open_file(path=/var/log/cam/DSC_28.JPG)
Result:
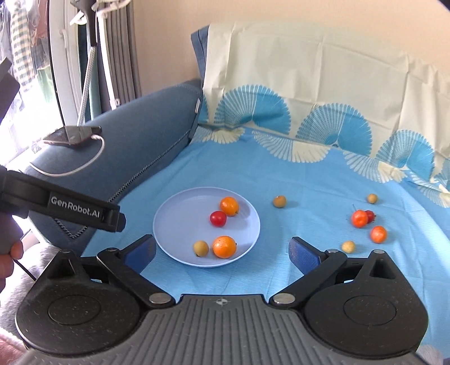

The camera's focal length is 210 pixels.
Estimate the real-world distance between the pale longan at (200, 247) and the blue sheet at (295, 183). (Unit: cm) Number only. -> 30
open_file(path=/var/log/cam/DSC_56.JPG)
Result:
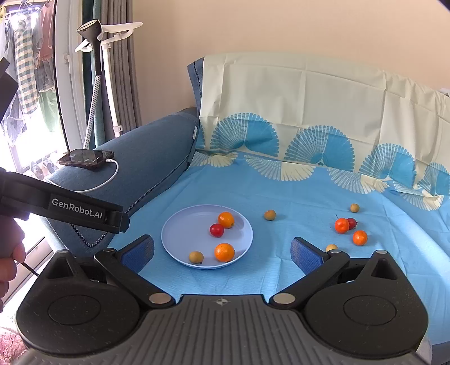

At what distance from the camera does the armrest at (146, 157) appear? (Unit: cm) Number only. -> 54
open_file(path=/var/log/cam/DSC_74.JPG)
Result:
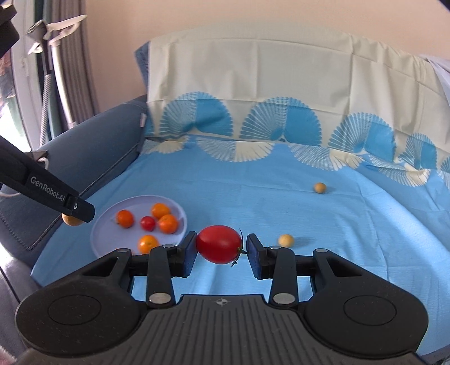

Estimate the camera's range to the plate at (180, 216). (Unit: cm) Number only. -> 40
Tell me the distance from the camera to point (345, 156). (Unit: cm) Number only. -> 56
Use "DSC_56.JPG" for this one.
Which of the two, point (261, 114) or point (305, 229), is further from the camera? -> point (261, 114)
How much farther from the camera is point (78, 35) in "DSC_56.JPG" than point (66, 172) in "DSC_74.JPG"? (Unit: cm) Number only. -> 28
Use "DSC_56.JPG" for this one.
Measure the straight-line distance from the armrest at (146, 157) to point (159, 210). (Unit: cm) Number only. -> 15
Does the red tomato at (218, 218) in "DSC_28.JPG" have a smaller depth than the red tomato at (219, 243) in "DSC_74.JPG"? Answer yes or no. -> no
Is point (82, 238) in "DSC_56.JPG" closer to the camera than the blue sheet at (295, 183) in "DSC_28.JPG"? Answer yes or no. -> yes
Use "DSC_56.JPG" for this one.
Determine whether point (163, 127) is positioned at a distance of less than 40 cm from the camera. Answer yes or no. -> no
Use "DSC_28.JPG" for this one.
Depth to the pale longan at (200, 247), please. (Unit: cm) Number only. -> 33
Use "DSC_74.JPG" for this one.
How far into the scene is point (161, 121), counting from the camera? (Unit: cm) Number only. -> 68
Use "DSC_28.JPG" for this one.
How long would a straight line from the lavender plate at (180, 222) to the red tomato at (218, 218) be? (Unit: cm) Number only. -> 7
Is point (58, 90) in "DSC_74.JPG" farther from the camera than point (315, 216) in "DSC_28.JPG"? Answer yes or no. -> yes
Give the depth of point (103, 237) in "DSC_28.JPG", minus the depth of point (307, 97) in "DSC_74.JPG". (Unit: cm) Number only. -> -25
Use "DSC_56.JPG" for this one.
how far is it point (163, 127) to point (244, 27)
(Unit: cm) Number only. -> 55
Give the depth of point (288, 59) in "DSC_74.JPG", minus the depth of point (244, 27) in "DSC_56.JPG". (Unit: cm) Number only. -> -15
